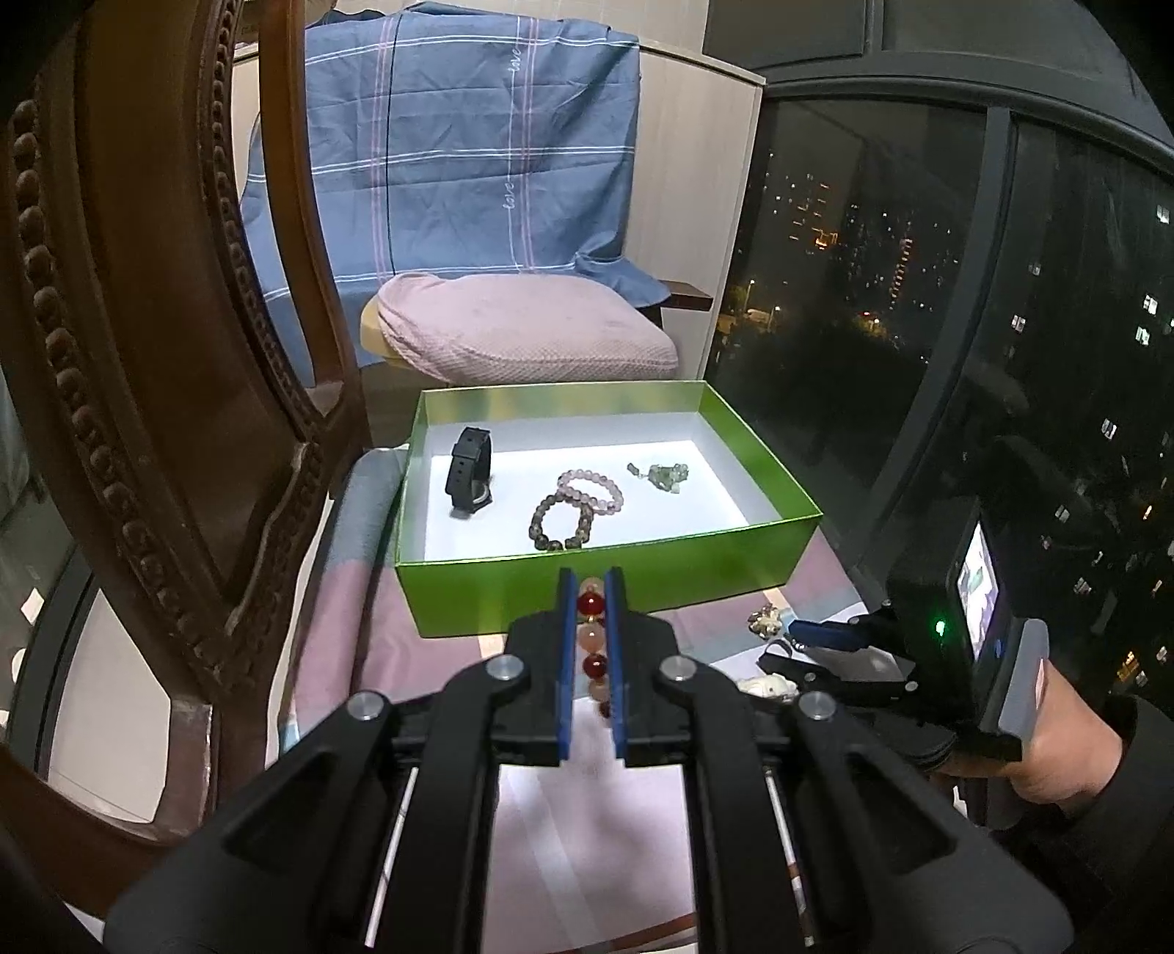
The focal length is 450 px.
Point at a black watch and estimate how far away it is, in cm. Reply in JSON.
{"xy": [467, 485], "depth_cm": 33.7}
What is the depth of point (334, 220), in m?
0.77
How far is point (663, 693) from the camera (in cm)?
7.1
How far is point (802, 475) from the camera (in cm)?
105.3
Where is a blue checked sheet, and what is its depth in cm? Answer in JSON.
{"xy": [470, 140], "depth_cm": 80.7}
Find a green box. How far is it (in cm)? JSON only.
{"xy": [454, 597], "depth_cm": 24.2}
